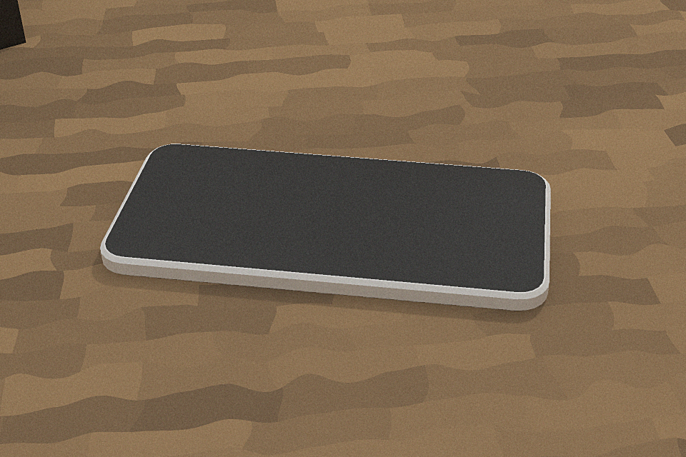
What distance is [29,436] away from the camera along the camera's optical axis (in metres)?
0.343

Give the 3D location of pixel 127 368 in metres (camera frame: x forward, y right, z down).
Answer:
(0.366, -0.070, 0.045)

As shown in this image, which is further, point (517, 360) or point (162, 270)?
point (162, 270)

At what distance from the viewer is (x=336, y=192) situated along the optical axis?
1.407ft

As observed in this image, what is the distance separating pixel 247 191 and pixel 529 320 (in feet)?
0.393

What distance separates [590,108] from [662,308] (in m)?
0.131

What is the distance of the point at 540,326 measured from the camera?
0.380 metres

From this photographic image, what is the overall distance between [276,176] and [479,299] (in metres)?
0.101

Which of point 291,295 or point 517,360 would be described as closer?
point 517,360

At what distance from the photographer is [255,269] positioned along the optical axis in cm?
39.3

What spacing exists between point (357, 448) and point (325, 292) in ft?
0.231

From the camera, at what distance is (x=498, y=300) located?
38.3 cm

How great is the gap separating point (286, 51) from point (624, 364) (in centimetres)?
24.3

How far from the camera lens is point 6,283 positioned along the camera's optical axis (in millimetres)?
401

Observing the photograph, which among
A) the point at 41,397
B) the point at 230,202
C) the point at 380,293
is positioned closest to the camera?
the point at 41,397

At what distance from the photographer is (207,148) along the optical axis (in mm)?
454

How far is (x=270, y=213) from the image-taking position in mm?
419

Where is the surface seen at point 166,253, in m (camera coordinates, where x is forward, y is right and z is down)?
(0.400, -0.063, 0.009)

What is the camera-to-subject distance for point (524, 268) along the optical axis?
0.391 metres

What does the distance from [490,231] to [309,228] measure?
0.215 feet

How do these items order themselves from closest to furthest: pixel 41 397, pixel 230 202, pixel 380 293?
pixel 41 397
pixel 380 293
pixel 230 202

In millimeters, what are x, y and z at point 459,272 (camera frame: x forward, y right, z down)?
(390, 40, 15)

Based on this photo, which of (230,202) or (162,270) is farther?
(230,202)
